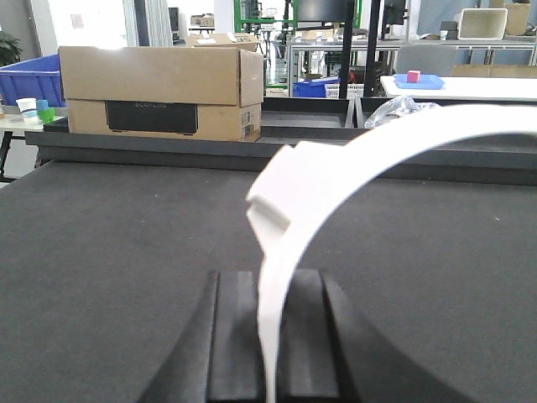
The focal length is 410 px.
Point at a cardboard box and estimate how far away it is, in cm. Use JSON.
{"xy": [172, 92], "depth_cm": 101.2}
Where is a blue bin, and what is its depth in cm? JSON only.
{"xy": [30, 79], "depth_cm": 168.6}
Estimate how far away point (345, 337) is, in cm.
8.1
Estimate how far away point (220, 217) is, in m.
0.818
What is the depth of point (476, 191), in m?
0.903
